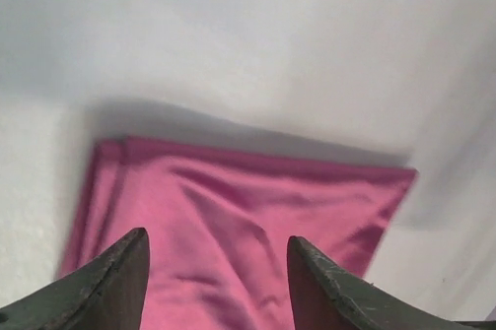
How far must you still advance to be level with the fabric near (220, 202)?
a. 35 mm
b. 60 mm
b
